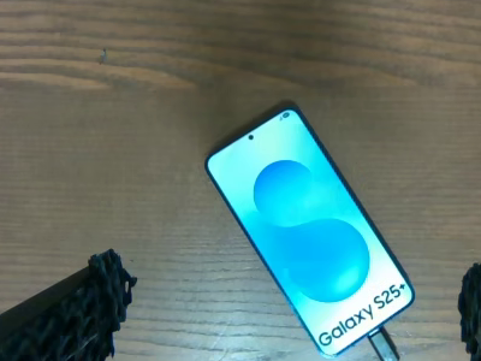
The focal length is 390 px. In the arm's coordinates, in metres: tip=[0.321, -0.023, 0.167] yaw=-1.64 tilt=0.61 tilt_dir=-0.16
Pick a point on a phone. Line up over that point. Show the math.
Phone: pixel (327, 256)
Where the gripper would land: (275, 236)
Error right in the image ≈ 0.034 m
Error up in the image ≈ -0.013 m
Image right, in the arm's axes = (cos(yaw), sin(yaw)) = (cos(-1.64), sin(-1.64)) = (-0.069, -0.998)
Image up, in the arm's axes = (-sin(yaw), cos(yaw)) = (0.998, -0.069)
Move = error right × image right + error up × image up = 0.034 × (-0.069, -0.998) + (-0.013) × (0.998, -0.069) = (-0.015, -0.033) m
New position = tip + move = (0.321, -0.023) + (-0.015, -0.033) = (0.306, -0.056) m
Length of the move = √((-0.015)² + (-0.033)²) = 0.036 m
Lined up already (within 0.02 m)? 0.036 ≥ 0.02, so no
